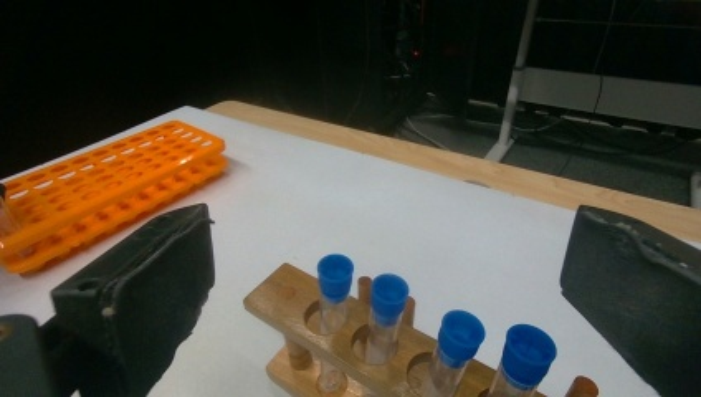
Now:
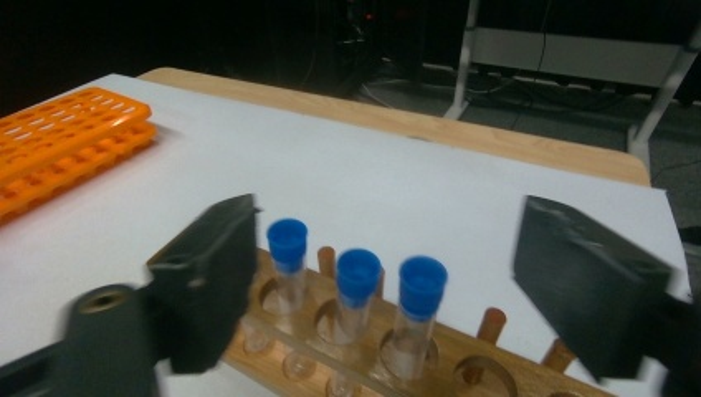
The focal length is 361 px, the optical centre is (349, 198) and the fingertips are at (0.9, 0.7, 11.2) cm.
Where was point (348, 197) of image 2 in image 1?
[403, 239]
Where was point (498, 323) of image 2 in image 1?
[590, 394]
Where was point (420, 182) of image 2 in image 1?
[481, 229]
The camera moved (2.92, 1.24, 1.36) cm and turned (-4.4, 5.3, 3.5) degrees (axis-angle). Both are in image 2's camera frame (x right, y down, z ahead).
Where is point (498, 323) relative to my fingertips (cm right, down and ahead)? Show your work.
Same point in image 1: (590, 394)
Lens distortion: small
With the camera's turn undone = (590, 394) rotated by (4.4, -5.3, -3.5) degrees = (547, 338)
Shift in x = 547 - 498 = 49 px
Pixels from centre = 547 - 349 = 198 px
Depth = (focal length * move right - pixels from centre * move ahead) / shift = (361 * 2.92 - 198 * 1.36) / 49 = (1054.12 - 269.28) / 49 = 784.84 / 49 = 16.0 cm
Right of the camera = (x - centre x) * depth / focal length = (498 - 349) * 16.0 / 361 = 6.6 cm
Down from the camera = (y - centre y) * depth / focal length = (323 - 198) * 16.0 / 361 = 5.5 cm
Offset = (right, down, depth) - fingertips = (6.6, 5.5, 16.0) - (0.9, 0.7, 11.2) = (5.7, 4.8, 4.8) cm
If I closed now, would that point be between the fingertips? no
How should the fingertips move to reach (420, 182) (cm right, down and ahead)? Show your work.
Same point in image 1: (481, 229)
Lens distortion: small
With the camera's turn undone = (481, 229) rotated by (4.4, -5.3, -3.5) degrees = (445, 194)
Shift in x = 445 - 420 = 25 px
Pixels from centre = 445 - 349 = 96 px
Depth = (focal length * move right - pixels from centre * move ahead) / shift = (361 * 2.92 - 96 * 1.36) / 25 = (1054.12 - 130.56) / 25 = 923.56 / 25 = 36.9 cm
Right of the camera = (x - centre x) * depth / focal length = (420 - 349) * 36.9 / 361 = 7.3 cm
Down from the camera = (y - centre y) * depth / focal length = (182 - 198) * 36.9 / 361 = -1.6 cm
Offset = (right, down, depth) - fingertips = (7.3, -1.6, 36.9) - (0.9, 0.7, 11.2) = (6.4, -2.3, 25.7) cm
If I closed now, would that point be between the fingertips? no
